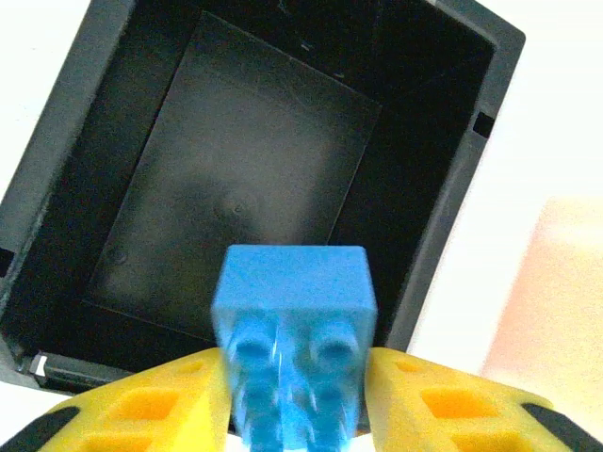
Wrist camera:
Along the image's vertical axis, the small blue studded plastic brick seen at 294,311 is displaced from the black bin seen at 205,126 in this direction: down.
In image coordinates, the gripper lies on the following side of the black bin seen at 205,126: right.
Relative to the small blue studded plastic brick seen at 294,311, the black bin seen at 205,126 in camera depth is farther.
